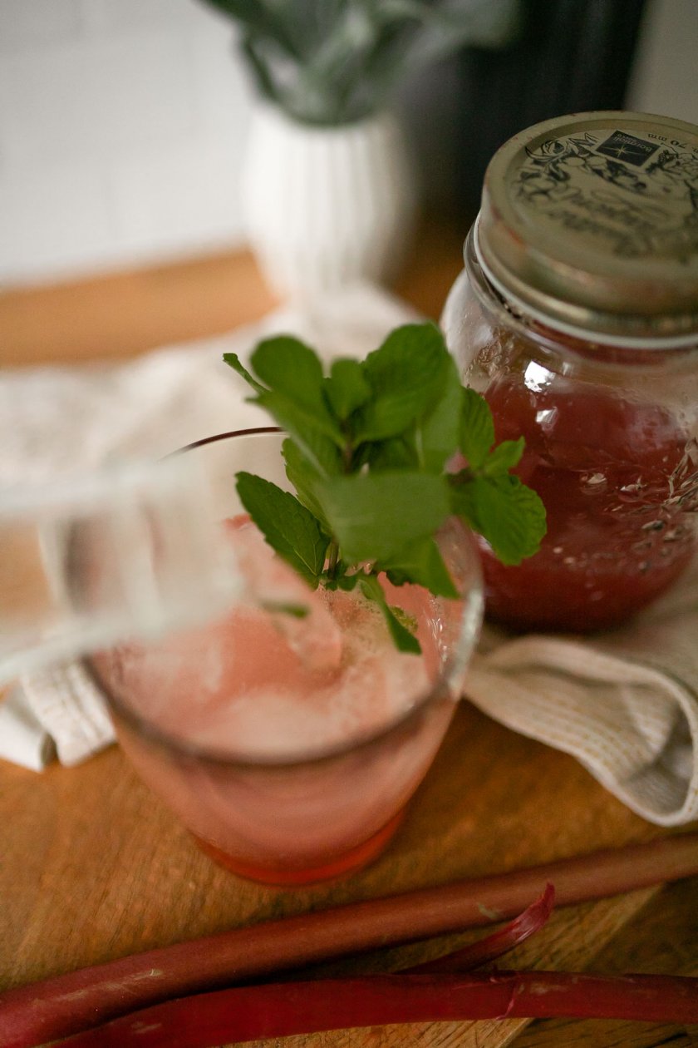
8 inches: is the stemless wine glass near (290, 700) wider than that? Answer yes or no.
No.
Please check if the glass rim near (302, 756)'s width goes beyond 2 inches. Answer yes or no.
Yes.
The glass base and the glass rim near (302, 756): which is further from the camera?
The glass base.
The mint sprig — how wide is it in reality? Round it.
Approx. 2 inches.
